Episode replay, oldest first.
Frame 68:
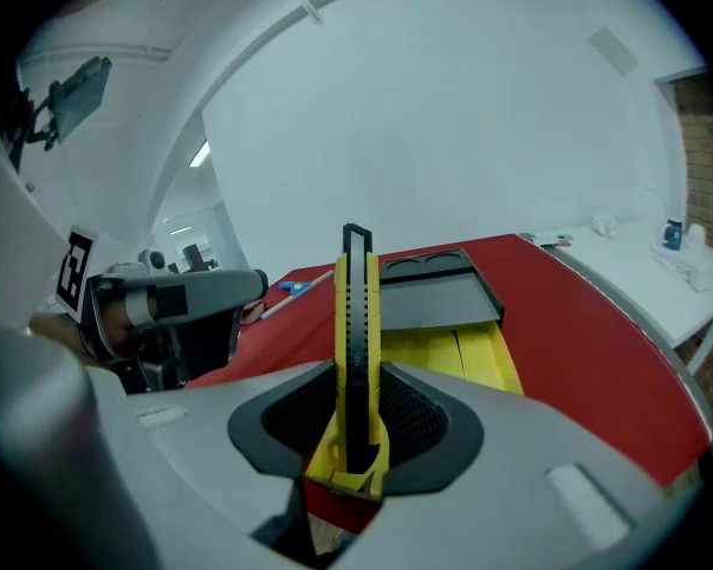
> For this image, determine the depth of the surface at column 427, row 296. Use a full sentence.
The surface at column 427, row 296 is at a depth of 0.278 m.
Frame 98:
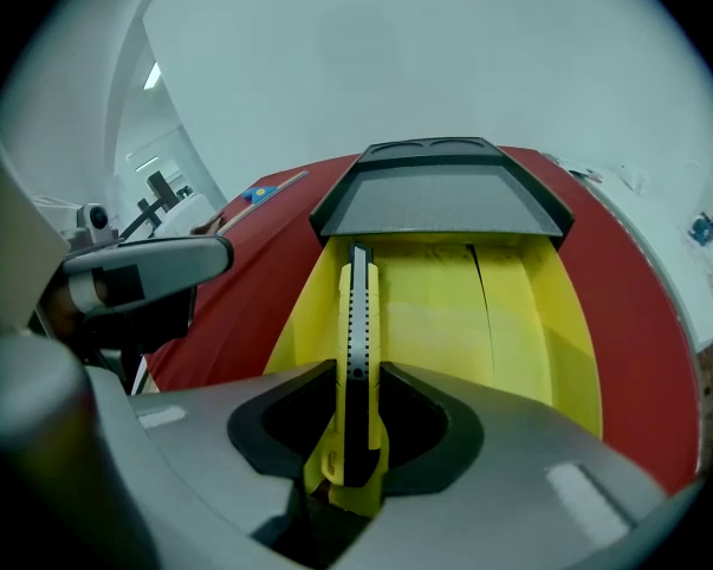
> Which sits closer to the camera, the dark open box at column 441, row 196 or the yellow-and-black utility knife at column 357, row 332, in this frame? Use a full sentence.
Looking at the dark open box at column 441, row 196 and the yellow-and-black utility knife at column 357, row 332, the camera sits closer to the yellow-and-black utility knife.
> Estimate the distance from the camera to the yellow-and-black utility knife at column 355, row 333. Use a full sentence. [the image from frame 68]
The range from the camera to the yellow-and-black utility knife at column 355, row 333 is 0.109 m.
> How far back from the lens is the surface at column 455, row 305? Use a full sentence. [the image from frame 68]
Along the camera's viewing axis, the surface at column 455, row 305 is 0.237 m out.
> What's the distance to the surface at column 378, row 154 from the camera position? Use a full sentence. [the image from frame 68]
The surface at column 378, row 154 is at a depth of 0.479 m.
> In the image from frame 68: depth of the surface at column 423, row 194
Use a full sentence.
Seen from the camera, the surface at column 423, row 194 lies at a depth of 0.489 m.
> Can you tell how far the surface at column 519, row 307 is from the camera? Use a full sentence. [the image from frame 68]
Seen from the camera, the surface at column 519, row 307 lies at a depth of 0.226 m.
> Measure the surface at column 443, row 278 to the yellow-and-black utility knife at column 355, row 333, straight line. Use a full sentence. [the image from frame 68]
The segment joining the surface at column 443, row 278 and the yellow-and-black utility knife at column 355, row 333 has a length of 0.249 m.
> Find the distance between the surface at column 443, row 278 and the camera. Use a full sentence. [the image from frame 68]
In camera coordinates, the surface at column 443, row 278 has a depth of 0.299 m.
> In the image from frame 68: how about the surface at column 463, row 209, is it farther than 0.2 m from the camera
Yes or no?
yes
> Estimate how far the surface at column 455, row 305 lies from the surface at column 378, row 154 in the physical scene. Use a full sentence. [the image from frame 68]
The estimated distance from the surface at column 455, row 305 to the surface at column 378, row 154 is 0.507 m.
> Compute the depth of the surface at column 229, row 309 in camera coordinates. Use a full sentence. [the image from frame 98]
Looking through the camera, the surface at column 229, row 309 is about 0.202 m away.
